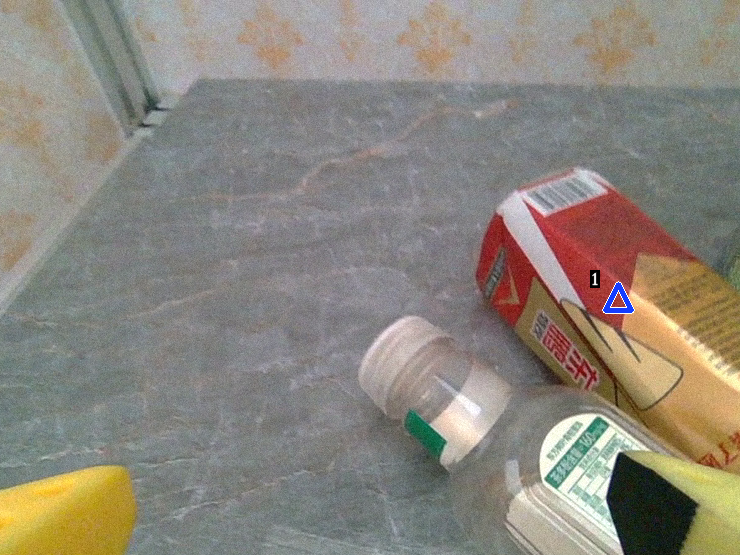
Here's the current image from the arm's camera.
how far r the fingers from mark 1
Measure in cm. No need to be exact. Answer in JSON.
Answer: {"value_cm": 13}
